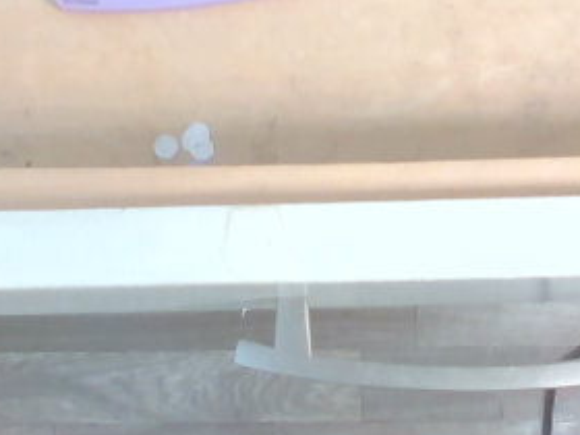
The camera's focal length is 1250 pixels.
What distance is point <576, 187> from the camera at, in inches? 12.7 in
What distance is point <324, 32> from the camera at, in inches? 16.6 in
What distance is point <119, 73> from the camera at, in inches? 16.4 in
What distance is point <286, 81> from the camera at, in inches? 16.5 in
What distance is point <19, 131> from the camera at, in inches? 16.3 in
